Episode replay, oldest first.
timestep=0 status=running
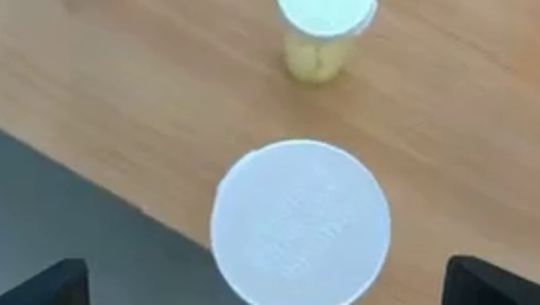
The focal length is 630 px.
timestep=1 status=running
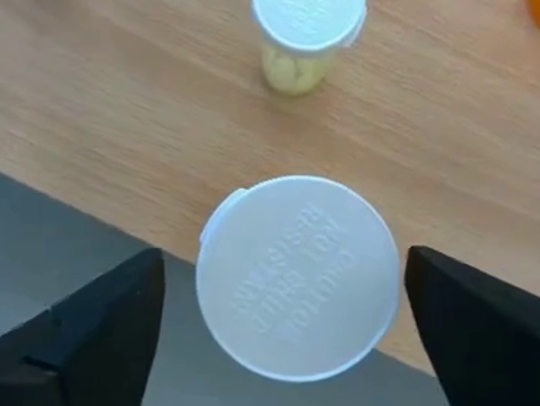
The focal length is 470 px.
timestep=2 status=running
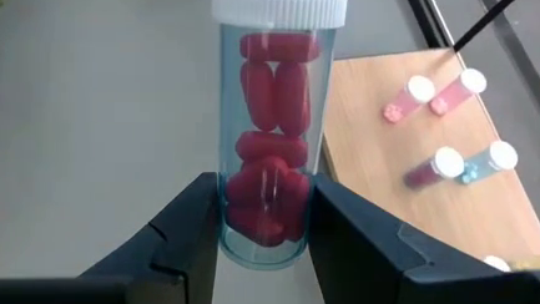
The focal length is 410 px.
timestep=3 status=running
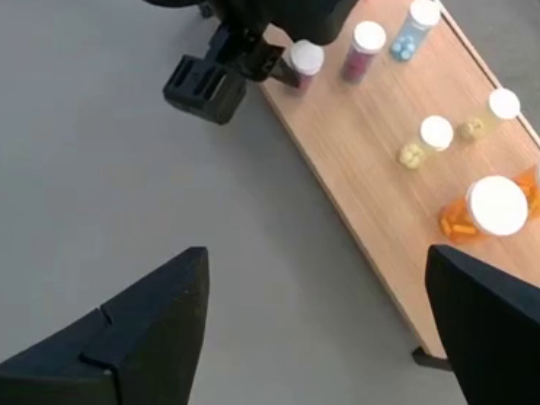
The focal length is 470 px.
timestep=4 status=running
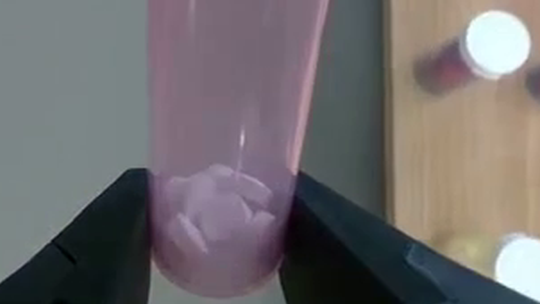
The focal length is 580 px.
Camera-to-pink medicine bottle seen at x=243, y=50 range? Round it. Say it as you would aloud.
Seven centimetres.
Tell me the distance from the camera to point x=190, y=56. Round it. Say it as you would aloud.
Seven centimetres.
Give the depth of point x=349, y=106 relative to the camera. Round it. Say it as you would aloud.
Thirty-five centimetres.
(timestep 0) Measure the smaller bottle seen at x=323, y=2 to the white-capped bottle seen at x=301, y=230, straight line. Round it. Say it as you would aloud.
Six centimetres.
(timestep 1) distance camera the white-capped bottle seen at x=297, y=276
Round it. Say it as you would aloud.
Ten centimetres.
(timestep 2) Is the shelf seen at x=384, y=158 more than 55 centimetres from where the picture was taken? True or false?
False.
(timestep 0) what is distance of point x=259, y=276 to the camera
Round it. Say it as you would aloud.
Fifteen centimetres.
